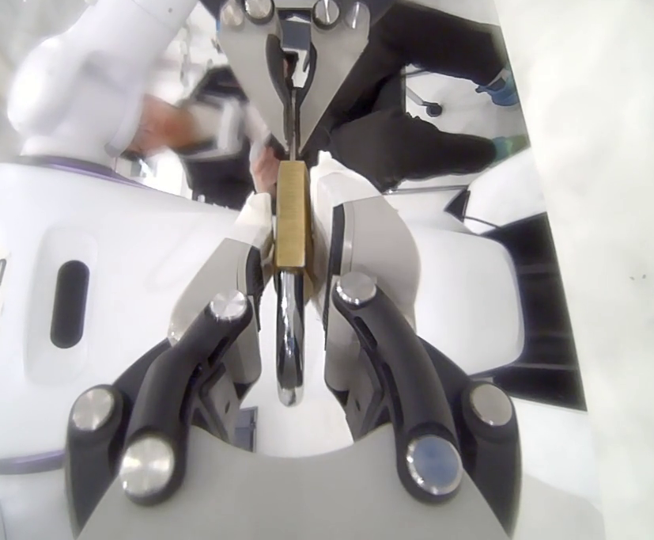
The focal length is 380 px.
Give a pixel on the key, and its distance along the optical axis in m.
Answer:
(293,119), 0.136 m

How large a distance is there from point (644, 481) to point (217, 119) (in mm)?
1227

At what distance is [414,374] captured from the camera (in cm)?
7.5

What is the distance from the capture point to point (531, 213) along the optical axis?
654 mm

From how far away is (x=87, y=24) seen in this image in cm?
35.9

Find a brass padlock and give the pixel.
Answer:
[292,218]

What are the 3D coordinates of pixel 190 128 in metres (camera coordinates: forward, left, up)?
(1.154, 0.439, 0.447)

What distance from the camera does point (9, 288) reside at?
0.276 m

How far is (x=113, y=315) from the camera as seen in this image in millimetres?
317

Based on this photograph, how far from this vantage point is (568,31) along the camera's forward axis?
29.6 cm

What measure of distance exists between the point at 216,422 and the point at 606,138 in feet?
1.075

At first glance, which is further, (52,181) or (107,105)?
(107,105)

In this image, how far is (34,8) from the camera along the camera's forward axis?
308.4 cm

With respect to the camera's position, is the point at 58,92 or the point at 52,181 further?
the point at 58,92

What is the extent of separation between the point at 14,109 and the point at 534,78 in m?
0.537

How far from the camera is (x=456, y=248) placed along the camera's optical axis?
0.426m

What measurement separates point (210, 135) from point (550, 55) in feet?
3.460

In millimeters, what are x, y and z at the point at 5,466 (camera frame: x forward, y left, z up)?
(322, 275, -171)

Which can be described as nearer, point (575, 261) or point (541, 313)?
point (575, 261)
